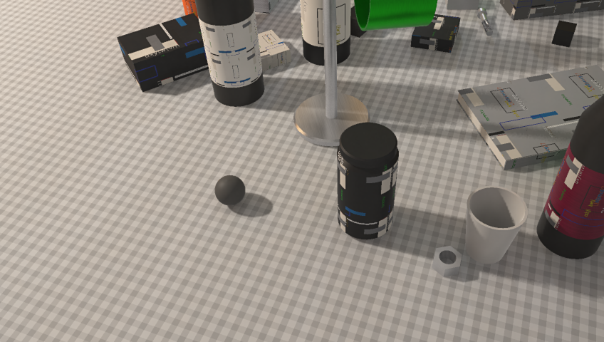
Prompt: Okay, the jar near column 367, row 179 versus the box near column 436, row 34: which one's closer to the camera?
Response: jar

Prompt: Okay, point column 342, row 179 versus point column 172, row 25: which one's closer to the camera?
Response: point column 342, row 179

Prompt: Okay, point column 563, row 25 versus the nut near column 445, row 267: which one's closer to the camera?
Response: nut near column 445, row 267

